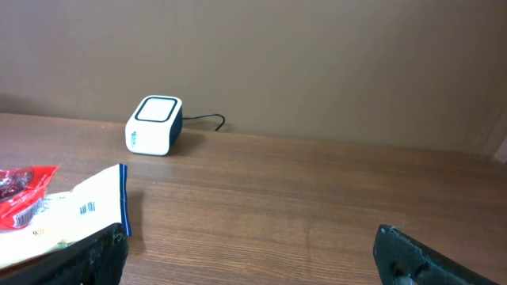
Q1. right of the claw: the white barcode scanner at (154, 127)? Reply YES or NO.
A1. NO.

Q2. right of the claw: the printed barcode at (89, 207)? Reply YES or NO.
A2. NO.

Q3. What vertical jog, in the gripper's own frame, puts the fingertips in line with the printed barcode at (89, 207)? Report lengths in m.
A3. Down 0.126 meters.

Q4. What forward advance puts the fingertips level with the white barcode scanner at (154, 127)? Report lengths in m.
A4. 0.386 meters.

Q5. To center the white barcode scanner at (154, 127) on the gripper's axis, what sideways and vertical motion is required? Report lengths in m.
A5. Left 0.189 meters / down 0.108 meters.

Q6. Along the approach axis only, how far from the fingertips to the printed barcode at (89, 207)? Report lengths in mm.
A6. 171 millimeters.

